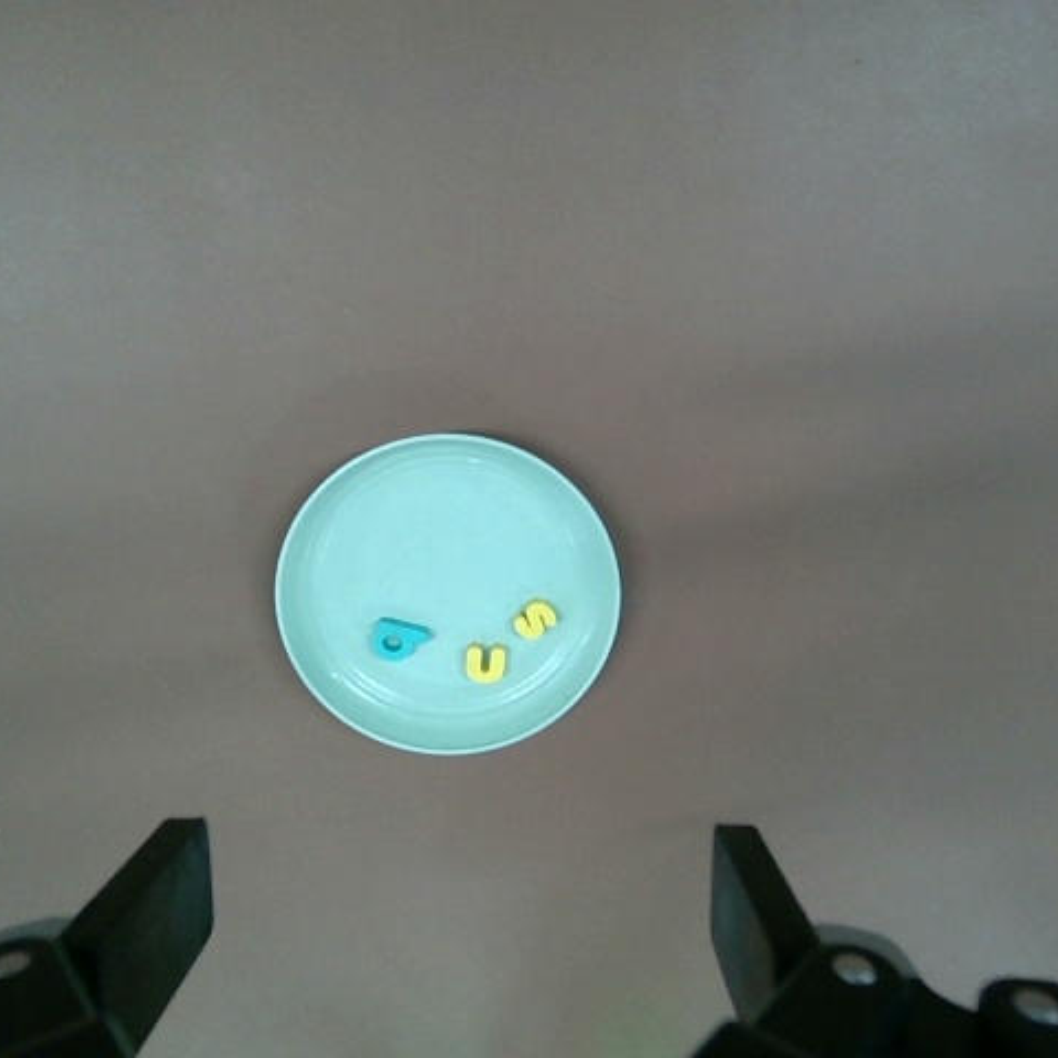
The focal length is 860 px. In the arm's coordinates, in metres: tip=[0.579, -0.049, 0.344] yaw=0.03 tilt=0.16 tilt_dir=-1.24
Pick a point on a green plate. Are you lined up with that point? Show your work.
Green plate: pixel (455, 519)
Going straight down, the gripper lands at: (472, 480)
Gap right in the picture ≈ -0.011 m
Gap up in the picture ≈ -0.024 m
Picture right, in the arm's axes = (cos(yaw), sin(yaw)) = (cos(0.03), sin(0.03)) = (1.000, 0.030)
Picture up, in the arm's axes = (-sin(yaw), cos(yaw)) = (-0.030, 1.000)
Move = gap right × picture right + gap up × picture up = -0.011 × (1.000, 0.030) + (-0.024) × (-0.030, 1.000) = (-0.010, -0.024) m
Target = tip + move = (0.579, -0.049) + (-0.010, -0.024) = (0.569, -0.073) m
Distance to move = √((-0.010)² + (-0.024)²) = 0.026 m
Lined up (within 0.02 m)? 0.026 ≥ 0.02, so no
